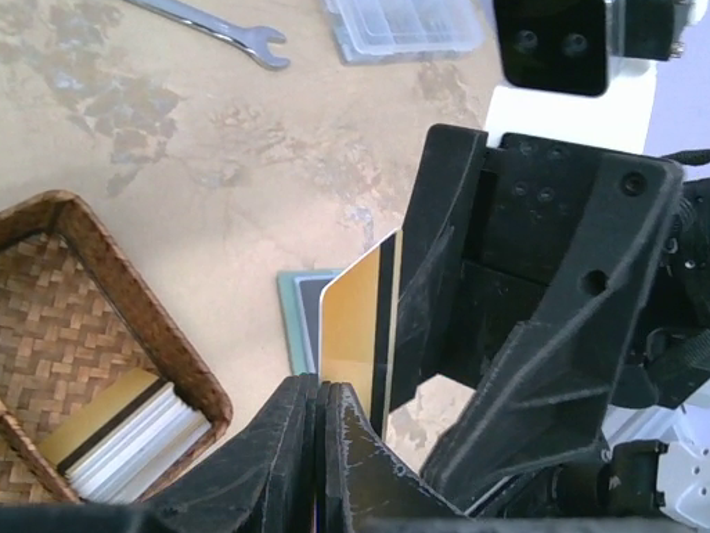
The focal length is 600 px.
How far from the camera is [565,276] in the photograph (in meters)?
0.184

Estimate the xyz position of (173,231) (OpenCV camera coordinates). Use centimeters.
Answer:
(-14.9, -2.8, 49.0)

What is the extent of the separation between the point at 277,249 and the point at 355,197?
0.112 meters

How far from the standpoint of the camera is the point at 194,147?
1.715 ft

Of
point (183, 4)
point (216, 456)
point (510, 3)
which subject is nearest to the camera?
point (216, 456)

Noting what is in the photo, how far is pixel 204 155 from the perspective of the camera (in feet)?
1.723

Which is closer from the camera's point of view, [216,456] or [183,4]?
[216,456]

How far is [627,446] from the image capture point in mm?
584

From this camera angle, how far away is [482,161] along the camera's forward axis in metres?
0.222

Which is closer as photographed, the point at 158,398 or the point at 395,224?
the point at 158,398

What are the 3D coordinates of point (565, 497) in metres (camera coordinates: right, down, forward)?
(0.211, 0.231, 0.589)

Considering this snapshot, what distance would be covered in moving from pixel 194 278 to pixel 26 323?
12.8cm

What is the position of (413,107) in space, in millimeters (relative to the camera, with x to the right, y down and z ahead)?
(66, -182, 694)

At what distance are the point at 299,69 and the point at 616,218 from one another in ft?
1.598

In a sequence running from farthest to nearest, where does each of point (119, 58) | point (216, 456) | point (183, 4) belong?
point (183, 4), point (119, 58), point (216, 456)

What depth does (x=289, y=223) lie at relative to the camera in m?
0.557

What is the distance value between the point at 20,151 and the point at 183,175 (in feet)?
0.405

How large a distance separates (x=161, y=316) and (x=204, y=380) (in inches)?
2.07

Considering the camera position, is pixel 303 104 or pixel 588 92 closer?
pixel 588 92

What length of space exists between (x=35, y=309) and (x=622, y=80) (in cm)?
39.1

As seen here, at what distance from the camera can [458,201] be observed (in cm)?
21.4

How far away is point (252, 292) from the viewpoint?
51.6 centimetres

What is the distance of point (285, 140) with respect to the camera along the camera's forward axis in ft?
1.905
